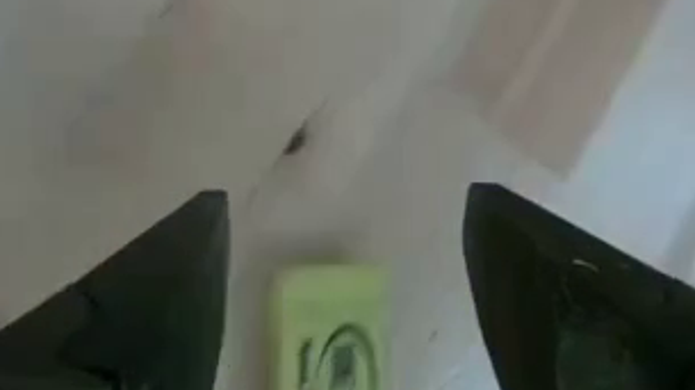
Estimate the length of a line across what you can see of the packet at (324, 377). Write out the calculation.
Physical span ≈ 2.2 cm
Edge pixels: (270, 377), (381, 377)
Span in pixels = 381 - 270 = 111 px
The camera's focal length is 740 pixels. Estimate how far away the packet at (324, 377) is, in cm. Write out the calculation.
Depth = focal length * physical span / span in pixels = 740 * 2.2 / 111 = 14.7 cm
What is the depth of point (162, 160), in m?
0.130
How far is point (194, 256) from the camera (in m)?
0.080
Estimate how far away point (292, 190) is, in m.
0.139
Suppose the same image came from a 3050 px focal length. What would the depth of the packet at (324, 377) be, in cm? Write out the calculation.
Depth = focal length * physical span / span in pixels = 3050 * 2.2 / 111 = 60.5 cm
